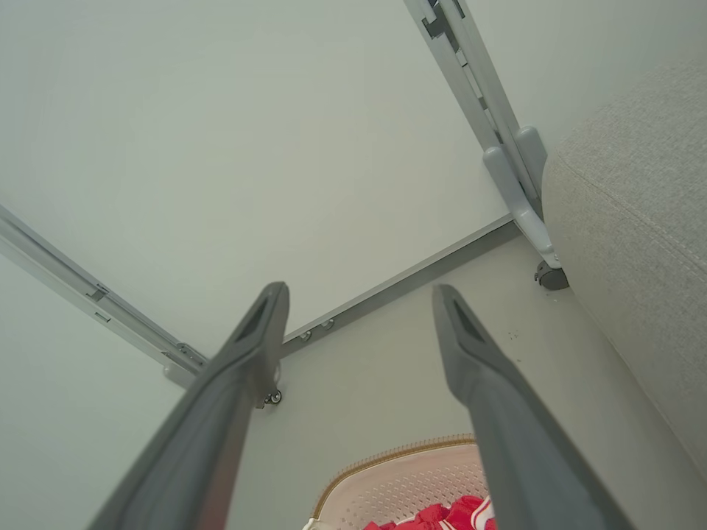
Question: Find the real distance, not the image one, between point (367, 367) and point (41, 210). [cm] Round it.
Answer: Approximately 85 cm.

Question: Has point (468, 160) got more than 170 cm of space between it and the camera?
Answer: No

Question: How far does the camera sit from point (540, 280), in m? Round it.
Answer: Estimated at 0.67 m.

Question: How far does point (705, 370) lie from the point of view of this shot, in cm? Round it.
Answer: Depth: 23 cm.

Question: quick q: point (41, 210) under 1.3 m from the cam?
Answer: Yes

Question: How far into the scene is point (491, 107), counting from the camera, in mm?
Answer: I'd estimate 675 mm.

